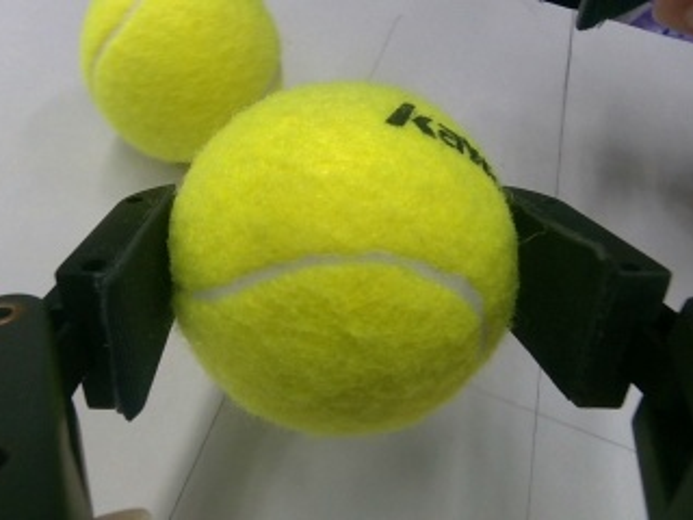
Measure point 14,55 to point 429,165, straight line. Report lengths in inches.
8in
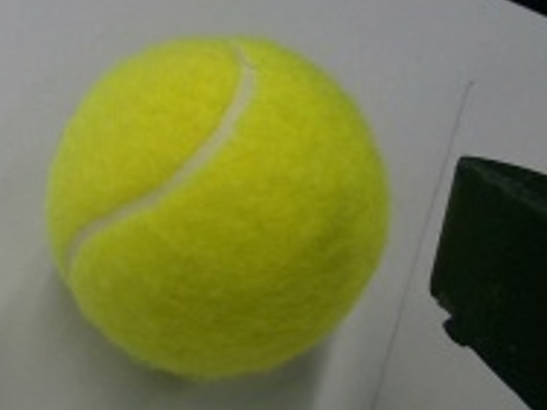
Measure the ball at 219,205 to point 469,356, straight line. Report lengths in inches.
4in
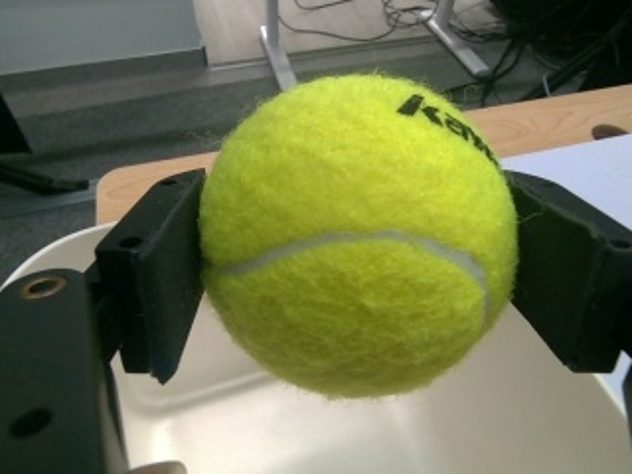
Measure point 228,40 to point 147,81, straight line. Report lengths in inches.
17in
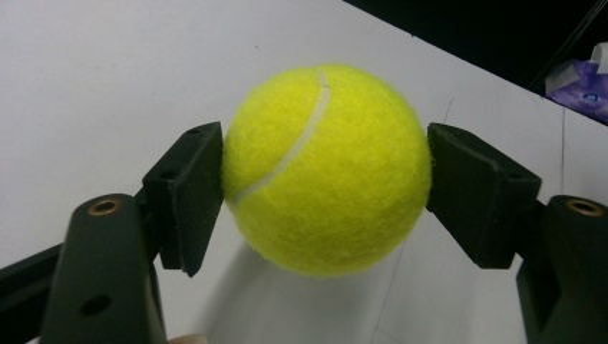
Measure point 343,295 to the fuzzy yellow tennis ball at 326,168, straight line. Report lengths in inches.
4in
